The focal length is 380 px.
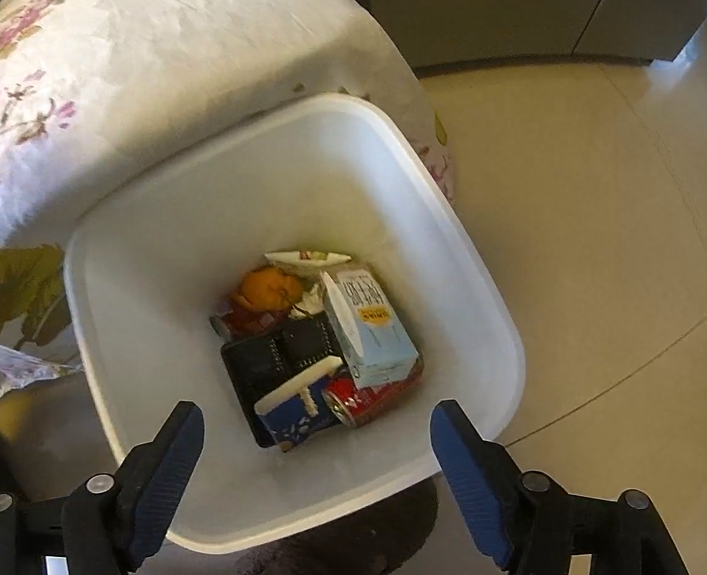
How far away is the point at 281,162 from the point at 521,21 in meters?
0.469

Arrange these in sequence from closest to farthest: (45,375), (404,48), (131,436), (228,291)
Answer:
(131,436), (45,375), (228,291), (404,48)

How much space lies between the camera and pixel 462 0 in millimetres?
373

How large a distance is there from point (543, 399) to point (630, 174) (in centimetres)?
41.3

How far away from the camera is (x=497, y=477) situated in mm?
74

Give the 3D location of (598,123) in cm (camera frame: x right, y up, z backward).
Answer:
(43.4, 28.9, -52.5)

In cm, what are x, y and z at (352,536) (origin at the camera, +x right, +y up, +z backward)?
(0.4, -24.1, -31.6)

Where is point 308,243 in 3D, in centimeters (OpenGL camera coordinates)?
(-4.5, 4.5, -38.2)

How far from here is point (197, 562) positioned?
37.4 centimetres

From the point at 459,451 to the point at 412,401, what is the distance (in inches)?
9.41

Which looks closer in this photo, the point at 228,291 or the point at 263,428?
the point at 263,428

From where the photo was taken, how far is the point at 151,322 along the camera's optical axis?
27.1 centimetres

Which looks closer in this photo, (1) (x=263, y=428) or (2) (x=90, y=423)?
(1) (x=263, y=428)

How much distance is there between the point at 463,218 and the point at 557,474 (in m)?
0.362

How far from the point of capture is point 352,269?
360mm

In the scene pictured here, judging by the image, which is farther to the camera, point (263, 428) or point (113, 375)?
point (263, 428)

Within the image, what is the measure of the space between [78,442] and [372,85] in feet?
1.864

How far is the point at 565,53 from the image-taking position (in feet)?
1.698

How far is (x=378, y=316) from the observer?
1.047ft

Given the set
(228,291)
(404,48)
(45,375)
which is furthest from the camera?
(404,48)

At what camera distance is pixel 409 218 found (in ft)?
0.775

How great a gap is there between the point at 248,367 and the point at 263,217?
150 mm

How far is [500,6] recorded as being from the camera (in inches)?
15.39
